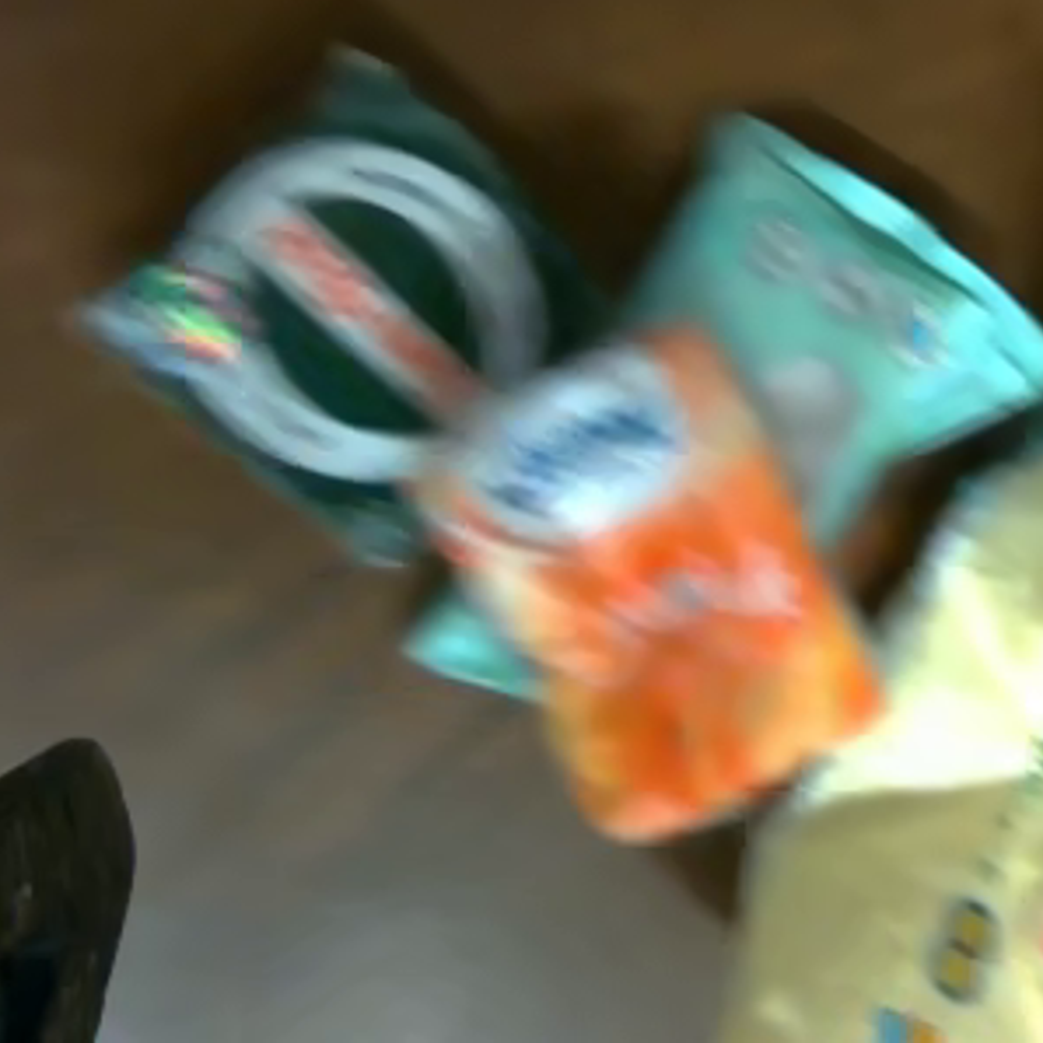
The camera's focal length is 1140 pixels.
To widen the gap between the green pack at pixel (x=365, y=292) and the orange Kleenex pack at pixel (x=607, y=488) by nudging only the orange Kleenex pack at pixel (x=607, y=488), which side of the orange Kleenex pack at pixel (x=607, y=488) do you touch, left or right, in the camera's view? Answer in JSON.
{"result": "left"}
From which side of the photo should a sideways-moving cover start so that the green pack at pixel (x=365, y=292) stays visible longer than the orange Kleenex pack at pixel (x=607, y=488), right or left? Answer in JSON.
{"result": "right"}
